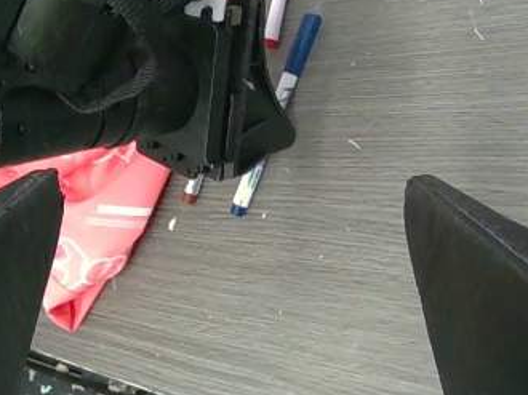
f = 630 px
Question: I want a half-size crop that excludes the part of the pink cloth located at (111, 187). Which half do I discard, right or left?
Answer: left

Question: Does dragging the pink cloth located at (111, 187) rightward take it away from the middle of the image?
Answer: no

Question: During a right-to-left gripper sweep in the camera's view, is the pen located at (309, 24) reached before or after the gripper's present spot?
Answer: before

